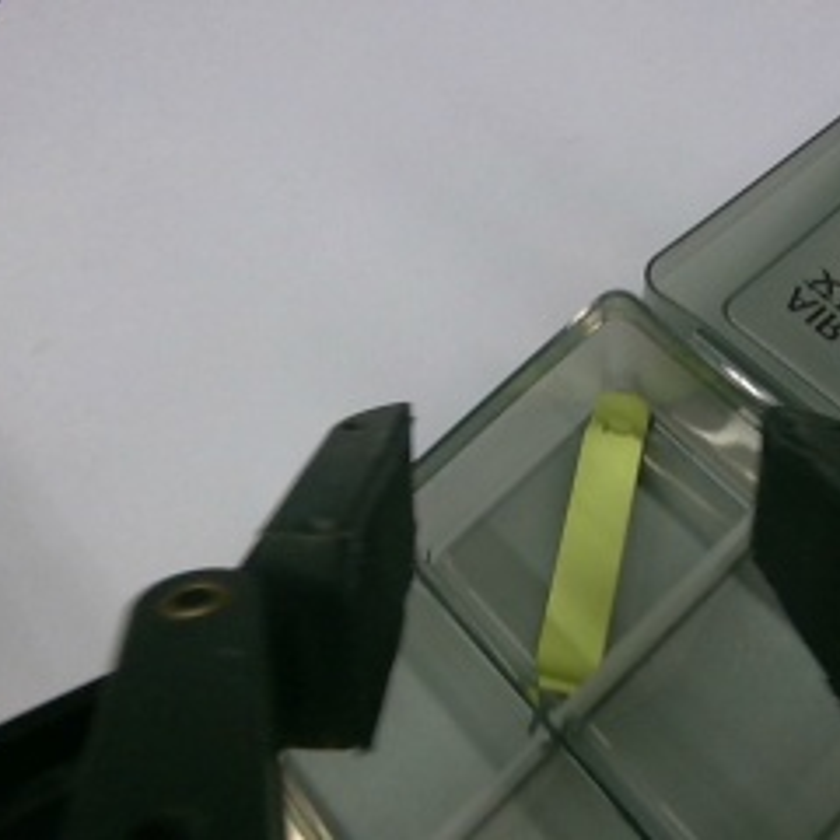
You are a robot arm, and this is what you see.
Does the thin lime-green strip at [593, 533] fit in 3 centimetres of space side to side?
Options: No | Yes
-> Yes
